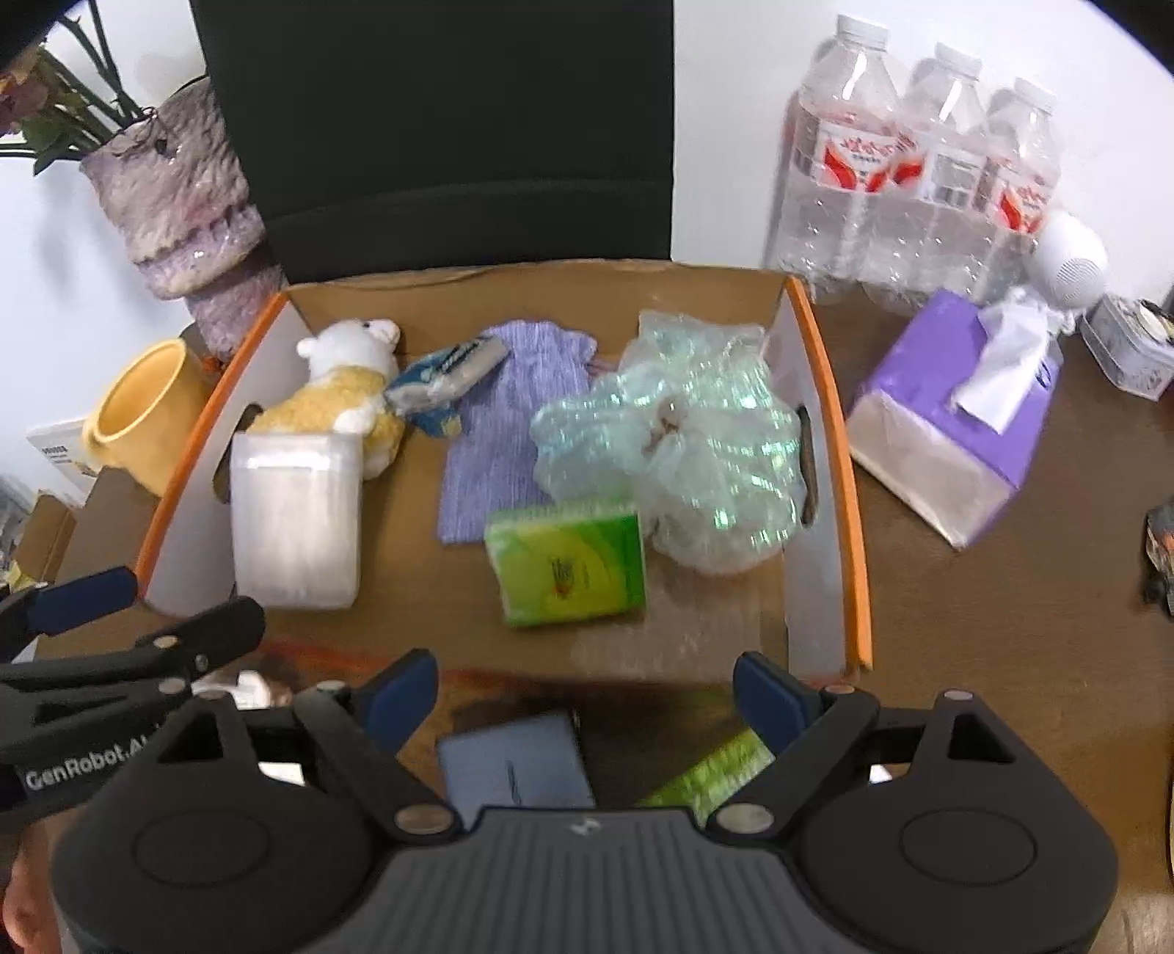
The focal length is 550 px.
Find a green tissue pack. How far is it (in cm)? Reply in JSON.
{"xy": [564, 561], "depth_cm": 23.5}
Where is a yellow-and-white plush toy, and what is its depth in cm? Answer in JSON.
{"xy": [352, 356], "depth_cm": 29.4}
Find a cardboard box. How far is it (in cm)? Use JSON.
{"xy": [430, 594], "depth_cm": 26.9}
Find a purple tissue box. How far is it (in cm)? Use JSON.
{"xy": [935, 455], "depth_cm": 23.7}
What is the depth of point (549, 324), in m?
0.320
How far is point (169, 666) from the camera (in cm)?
11.2
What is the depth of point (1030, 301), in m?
0.319
